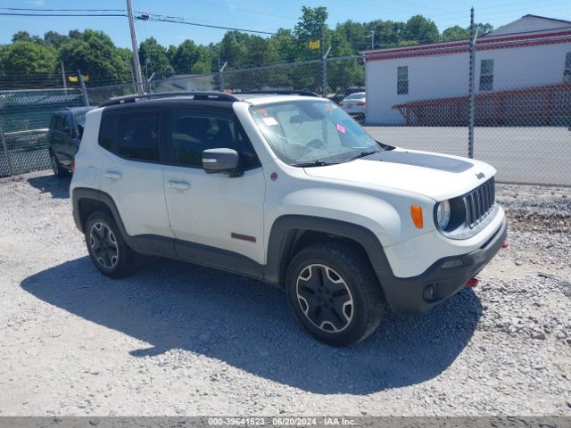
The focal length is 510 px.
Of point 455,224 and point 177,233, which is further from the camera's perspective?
point 177,233

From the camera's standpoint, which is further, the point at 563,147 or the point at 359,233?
the point at 563,147

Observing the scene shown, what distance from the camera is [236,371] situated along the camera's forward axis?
12.2ft

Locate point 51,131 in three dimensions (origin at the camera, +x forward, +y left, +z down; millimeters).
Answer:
(12508, 5735, -2021)

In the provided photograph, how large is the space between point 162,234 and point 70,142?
759 centimetres

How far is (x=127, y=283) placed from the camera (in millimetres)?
5570

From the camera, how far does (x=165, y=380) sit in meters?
3.67

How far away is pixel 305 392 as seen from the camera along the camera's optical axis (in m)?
3.42

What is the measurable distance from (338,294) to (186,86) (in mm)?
35916

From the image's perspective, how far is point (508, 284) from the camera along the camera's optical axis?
15.5 ft

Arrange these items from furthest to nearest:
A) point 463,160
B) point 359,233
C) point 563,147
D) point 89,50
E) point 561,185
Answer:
point 89,50
point 563,147
point 561,185
point 463,160
point 359,233

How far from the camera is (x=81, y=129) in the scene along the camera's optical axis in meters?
11.4

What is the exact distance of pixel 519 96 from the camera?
2120 centimetres

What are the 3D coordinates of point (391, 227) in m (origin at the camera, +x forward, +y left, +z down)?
(3.42, -0.71, 0.09)

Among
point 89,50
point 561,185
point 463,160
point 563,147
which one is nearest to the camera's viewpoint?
point 463,160

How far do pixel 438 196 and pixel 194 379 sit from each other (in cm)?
214

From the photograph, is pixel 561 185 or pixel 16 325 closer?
pixel 16 325

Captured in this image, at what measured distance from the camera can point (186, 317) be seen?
4617mm

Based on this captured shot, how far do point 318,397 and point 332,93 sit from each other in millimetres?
39379

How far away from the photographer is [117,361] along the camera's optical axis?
3951 mm

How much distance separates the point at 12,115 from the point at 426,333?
13.6m

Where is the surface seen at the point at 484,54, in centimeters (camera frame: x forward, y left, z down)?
(2277, -885, -710)

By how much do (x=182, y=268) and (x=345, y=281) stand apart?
275cm
